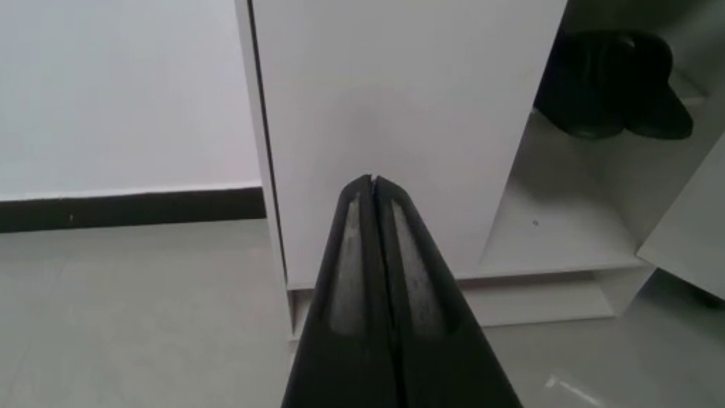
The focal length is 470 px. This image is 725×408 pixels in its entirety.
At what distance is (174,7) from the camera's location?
0.576 metres

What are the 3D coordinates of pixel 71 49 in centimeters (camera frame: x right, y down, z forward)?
(-38.0, -20.3, 59.3)

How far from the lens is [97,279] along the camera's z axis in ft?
2.338

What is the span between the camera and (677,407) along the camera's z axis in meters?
0.627

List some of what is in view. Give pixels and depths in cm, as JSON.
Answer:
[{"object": "black slippers", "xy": [614, 84], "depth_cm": 51.6}]

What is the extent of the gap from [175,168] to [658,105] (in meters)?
0.645

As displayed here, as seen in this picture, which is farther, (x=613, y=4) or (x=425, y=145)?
(x=613, y=4)

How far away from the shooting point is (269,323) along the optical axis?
0.674 metres

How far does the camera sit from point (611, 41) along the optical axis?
1.785 ft

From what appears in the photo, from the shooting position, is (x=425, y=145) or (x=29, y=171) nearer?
(x=425, y=145)

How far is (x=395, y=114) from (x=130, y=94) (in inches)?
17.03

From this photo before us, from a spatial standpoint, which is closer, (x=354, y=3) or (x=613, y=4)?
(x=354, y=3)

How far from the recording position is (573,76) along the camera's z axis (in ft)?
1.728

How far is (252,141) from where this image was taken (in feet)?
2.357

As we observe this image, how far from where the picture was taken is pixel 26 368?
0.611m

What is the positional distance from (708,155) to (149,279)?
0.743 m

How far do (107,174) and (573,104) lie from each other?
2.171 ft

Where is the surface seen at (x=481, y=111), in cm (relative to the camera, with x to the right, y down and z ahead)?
(10.3, -8.1, 42.0)
